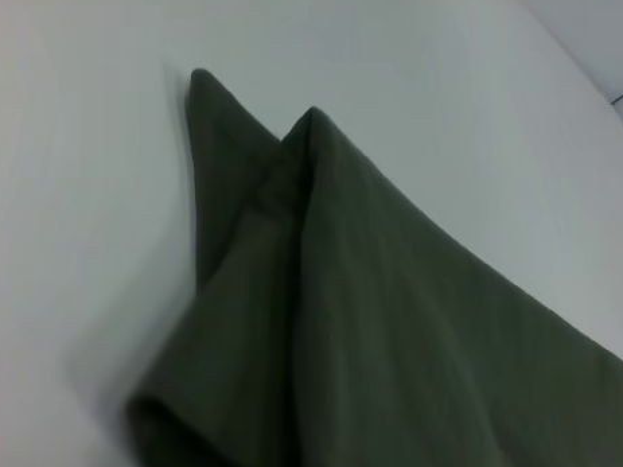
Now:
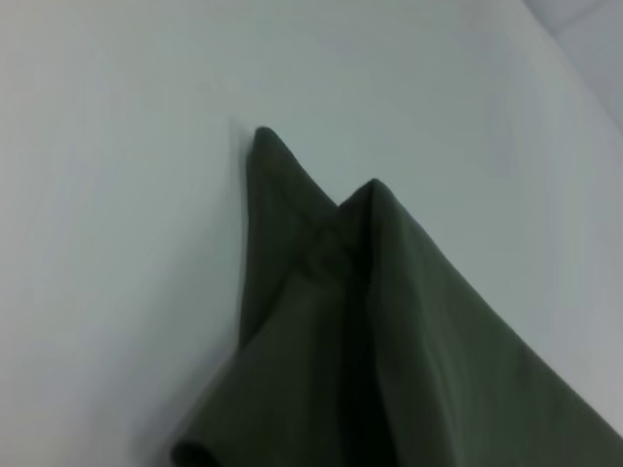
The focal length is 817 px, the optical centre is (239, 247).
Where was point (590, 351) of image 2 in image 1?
[517, 250]
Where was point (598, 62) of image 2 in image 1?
out of view
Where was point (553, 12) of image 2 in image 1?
out of view
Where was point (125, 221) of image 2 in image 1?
out of view
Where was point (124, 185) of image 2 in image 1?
out of view
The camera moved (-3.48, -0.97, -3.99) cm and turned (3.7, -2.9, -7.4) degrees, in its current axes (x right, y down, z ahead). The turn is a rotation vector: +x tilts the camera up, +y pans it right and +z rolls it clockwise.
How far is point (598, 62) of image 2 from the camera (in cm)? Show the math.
Same point in image 1: out of view, so can't triangulate
Estimated depth ≈ 102.1 cm
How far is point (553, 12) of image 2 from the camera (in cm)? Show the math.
Same point in image 1: out of view, so can't triangulate
Estimated depth ≈ 97.7 cm
